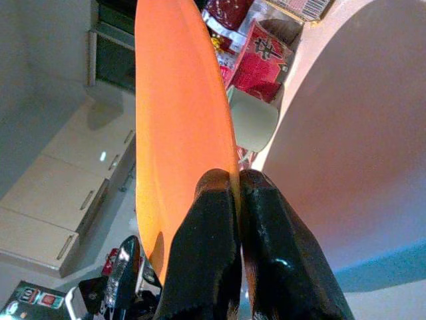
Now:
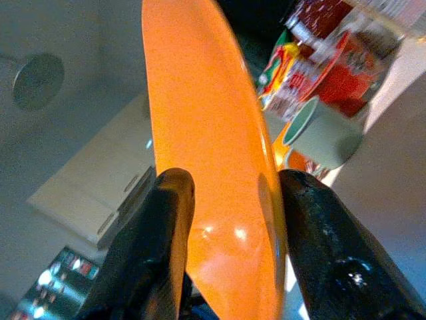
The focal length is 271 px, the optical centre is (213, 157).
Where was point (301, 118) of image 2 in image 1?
hidden
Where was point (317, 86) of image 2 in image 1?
[234, 75]
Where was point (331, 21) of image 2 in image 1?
[240, 12]
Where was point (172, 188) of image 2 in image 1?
on the gripper
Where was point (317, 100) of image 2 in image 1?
[234, 88]
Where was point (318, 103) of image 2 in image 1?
[235, 91]
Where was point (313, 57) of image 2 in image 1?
[232, 47]
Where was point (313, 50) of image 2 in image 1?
[231, 40]
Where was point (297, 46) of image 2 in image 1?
[217, 38]
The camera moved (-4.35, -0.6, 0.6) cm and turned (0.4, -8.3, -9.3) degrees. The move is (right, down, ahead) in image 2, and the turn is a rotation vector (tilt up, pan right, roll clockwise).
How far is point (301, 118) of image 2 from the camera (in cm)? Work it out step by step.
Same point in image 1: hidden, so can't triangulate
Depth ≈ 41.1 cm
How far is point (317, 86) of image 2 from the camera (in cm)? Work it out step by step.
Same point in image 1: (234, 75)
Lens distortion: small
With the camera's turn undone = (234, 75) rotated by (-0.4, 8.3, 9.3) degrees = (287, 83)
Shift in x = 287 - 317 = -30 px
Pixels from centre = 287 - 213 = 74 px
Depth = (focal length * move right - pixels from centre * move ahead) / shift = (271 * (-4.35) - 74 * 0.6) / (-30) = (-1178.85 - 44.4) / (-30) = -1223.25 / (-30) = 40.8 cm
